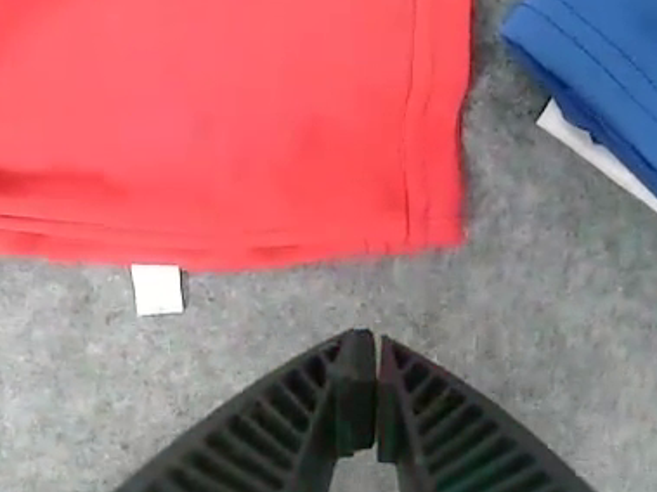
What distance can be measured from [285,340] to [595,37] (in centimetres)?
13.1

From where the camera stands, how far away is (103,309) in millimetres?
255

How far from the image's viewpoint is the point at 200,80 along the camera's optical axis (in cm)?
24.5

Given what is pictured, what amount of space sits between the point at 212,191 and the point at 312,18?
0.062 meters

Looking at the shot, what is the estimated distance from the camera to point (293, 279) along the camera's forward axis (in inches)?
9.85

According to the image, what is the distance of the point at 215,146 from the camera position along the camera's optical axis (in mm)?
247

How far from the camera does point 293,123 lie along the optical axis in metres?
0.244

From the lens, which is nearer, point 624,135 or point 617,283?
point 624,135

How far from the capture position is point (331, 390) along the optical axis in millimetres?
120

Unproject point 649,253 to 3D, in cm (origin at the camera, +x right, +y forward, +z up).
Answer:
(10.3, 24.2, -0.3)

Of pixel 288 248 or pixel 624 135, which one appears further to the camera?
pixel 288 248

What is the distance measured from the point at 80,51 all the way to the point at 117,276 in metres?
0.069

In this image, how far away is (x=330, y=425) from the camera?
0.390 ft

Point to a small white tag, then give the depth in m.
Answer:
[158,288], 0.253 m

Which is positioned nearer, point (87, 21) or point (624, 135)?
point (624, 135)

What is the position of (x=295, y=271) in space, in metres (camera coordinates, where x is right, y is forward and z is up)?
(-0.010, 0.250, -0.008)

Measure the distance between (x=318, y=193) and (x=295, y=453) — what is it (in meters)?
0.147

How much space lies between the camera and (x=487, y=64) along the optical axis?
0.239 meters
